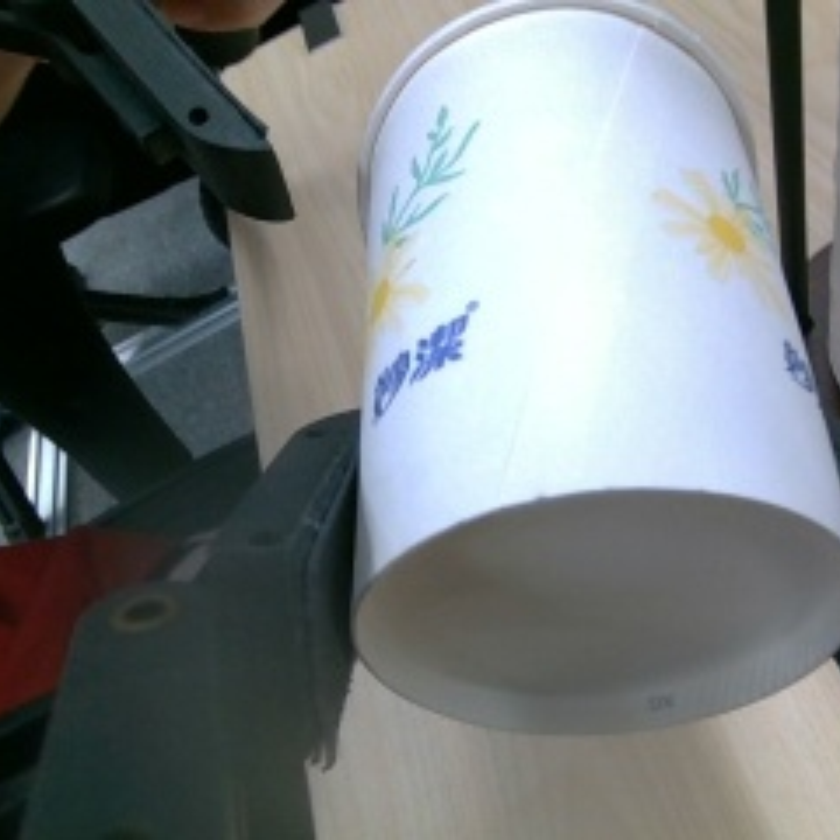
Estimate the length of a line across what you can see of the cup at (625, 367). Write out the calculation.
Real size ≈ 4.2 cm
Edge pixels: (365, 367), (806, 367)
Size in pixels = 806 - 365 = 441 px
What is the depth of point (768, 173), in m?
0.263
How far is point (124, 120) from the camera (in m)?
0.121
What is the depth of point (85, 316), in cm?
45.3
